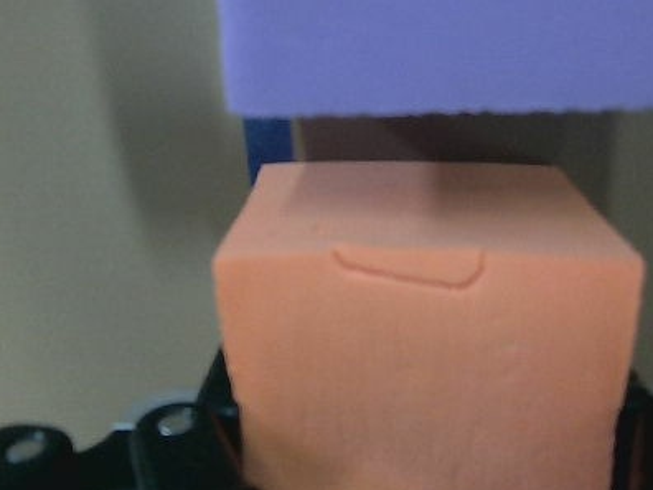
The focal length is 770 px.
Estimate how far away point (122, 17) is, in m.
0.16
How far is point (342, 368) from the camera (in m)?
0.11
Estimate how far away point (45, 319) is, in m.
0.18
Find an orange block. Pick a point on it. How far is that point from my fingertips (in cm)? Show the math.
Where the fingertips would meet: at (411, 339), depth ≈ 15.9 cm
Orange block: at (429, 319), depth ≈ 11.0 cm
Forward = object depth − fingertip depth = 11.0 − 15.9 = -4.9 cm
Right of the fingertips ≈ -0.1 cm
Down from the fingertips ≈ -1.5 cm
Total distance = √(forward² + right² + down²) = √((-4.9)² + (-0.1)² + (-1.5)²) = 5.1 cm
